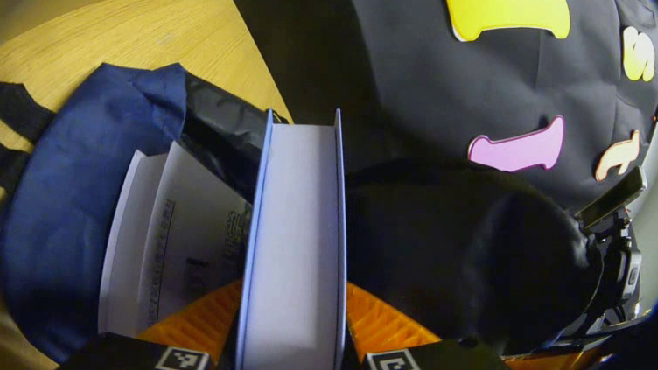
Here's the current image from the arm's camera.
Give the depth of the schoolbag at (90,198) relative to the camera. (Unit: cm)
I'd say 10.7 centimetres.
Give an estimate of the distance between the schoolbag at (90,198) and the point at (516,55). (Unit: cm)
I'd say 62.3 centimetres.
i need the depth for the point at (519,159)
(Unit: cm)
Approximately 54.6 centimetres.
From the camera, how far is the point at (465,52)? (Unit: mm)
389 millimetres, roughly.
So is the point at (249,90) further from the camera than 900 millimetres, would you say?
no
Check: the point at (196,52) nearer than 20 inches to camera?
yes
